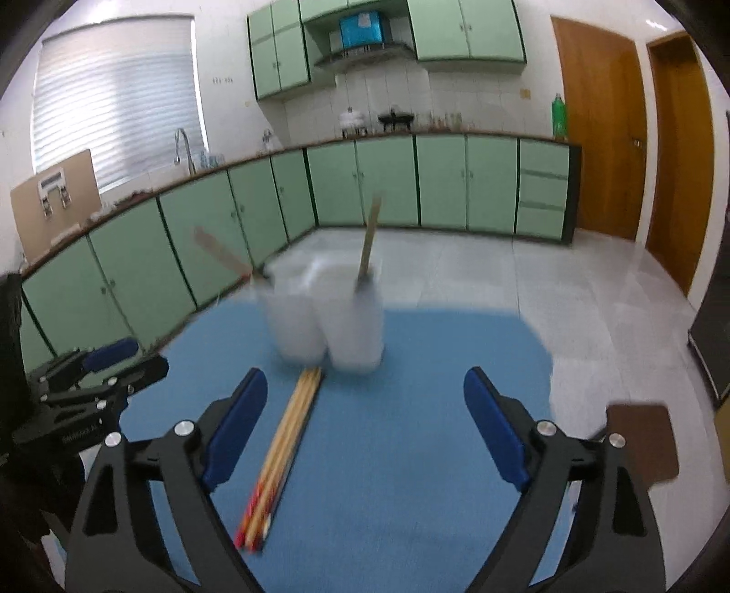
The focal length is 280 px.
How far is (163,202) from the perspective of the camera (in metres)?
1.103

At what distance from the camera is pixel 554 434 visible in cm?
6.2

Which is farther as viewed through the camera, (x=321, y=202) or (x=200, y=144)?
(x=321, y=202)

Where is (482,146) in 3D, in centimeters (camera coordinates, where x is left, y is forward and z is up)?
(-77.0, 154.7, 101.0)

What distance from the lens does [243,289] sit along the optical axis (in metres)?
1.637

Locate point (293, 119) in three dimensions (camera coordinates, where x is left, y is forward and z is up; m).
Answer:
(0.760, 2.436, 1.880)

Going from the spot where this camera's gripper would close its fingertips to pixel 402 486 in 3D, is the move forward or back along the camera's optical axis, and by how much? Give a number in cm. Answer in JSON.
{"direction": "forward", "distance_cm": 8.2}

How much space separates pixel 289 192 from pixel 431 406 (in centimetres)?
208.8

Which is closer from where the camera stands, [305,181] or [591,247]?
[591,247]

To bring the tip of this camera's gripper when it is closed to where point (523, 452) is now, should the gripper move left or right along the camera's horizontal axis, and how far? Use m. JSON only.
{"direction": "right", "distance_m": 0.043}

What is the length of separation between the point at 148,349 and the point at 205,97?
6.376ft

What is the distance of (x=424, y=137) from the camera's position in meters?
1.676

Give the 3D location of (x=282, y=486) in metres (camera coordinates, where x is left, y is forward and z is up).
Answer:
(0.081, 0.218, -0.182)

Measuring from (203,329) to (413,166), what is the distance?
182.3 centimetres

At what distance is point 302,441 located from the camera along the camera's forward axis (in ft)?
0.860

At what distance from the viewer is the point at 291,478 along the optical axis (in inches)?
8.87

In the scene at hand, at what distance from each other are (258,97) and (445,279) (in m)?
2.351

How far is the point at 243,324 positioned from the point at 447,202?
180.0 centimetres

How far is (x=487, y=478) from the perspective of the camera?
7.95 inches

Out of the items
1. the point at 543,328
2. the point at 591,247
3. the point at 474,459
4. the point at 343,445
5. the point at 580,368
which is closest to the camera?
the point at 474,459

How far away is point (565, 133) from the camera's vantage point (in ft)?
4.248

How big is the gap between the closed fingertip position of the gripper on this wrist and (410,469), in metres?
0.161

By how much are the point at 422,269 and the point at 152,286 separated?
1508 mm

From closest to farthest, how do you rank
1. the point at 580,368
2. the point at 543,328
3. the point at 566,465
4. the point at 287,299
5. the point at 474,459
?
the point at 566,465 < the point at 474,459 < the point at 287,299 < the point at 580,368 < the point at 543,328

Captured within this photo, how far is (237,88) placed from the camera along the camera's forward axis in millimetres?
1780

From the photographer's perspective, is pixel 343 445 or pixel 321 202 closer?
pixel 343 445

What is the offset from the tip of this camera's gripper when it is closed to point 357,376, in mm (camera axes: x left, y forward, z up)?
(12, 205, -58)
